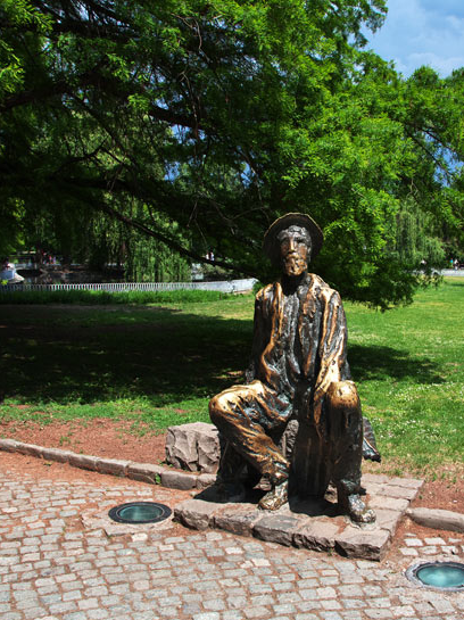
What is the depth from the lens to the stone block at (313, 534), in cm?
532.0
